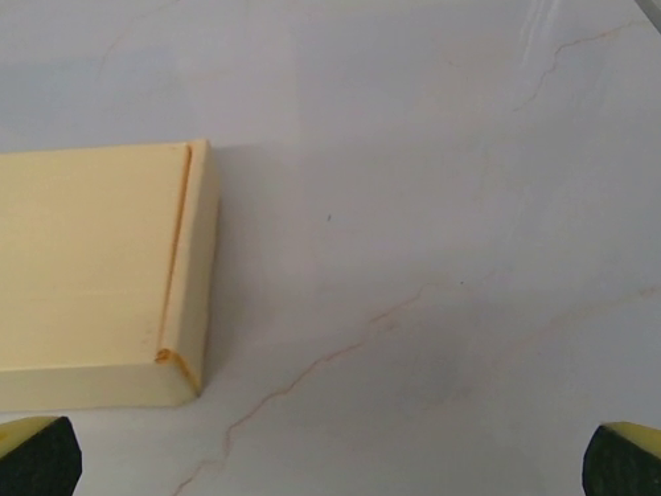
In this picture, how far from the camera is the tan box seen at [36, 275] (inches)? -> 7.4 in
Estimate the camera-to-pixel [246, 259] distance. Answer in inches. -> 9.4 in
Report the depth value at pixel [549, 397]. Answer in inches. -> 7.9 in
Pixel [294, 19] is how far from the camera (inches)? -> 13.4 in
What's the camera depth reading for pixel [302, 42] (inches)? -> 12.8 in
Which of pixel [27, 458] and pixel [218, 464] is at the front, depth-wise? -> Pixel [27, 458]
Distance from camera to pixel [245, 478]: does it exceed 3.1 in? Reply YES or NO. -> YES
